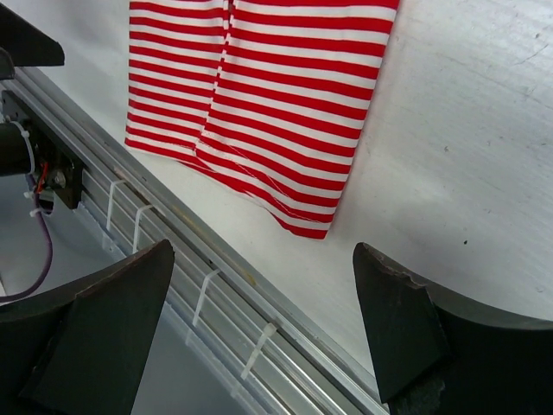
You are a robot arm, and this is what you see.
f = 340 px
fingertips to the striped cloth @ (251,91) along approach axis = 9.7 centimeters
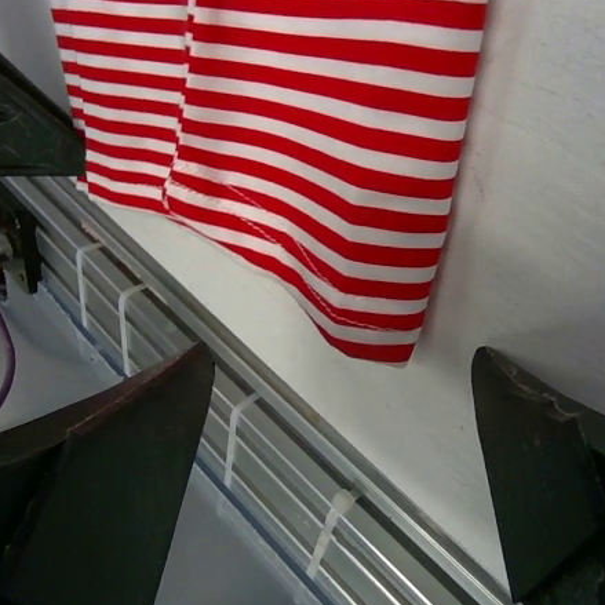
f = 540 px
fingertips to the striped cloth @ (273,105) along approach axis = 6.1 centimeters
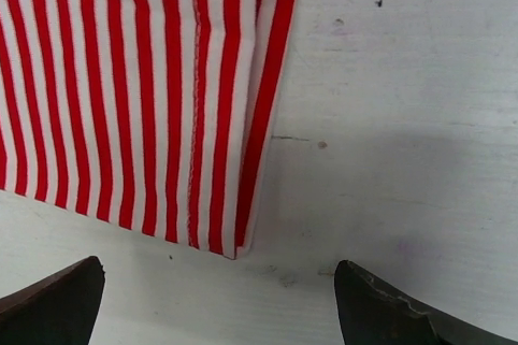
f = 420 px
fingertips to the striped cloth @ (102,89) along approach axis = 4.4 centimeters
